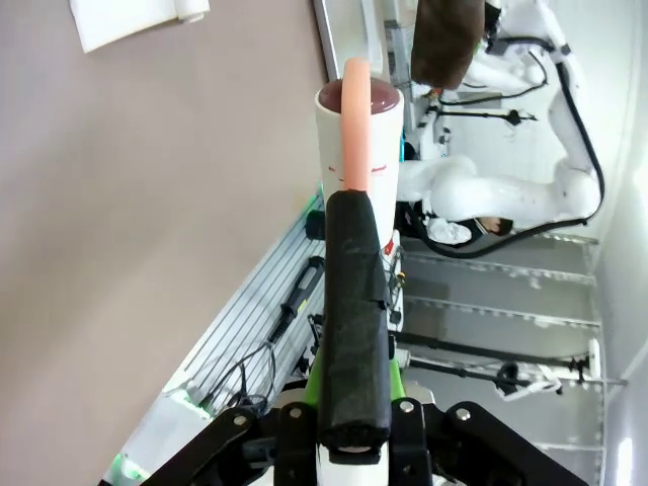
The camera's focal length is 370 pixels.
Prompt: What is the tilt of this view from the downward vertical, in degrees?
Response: 64 degrees

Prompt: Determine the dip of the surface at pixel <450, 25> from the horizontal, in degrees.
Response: 73 degrees

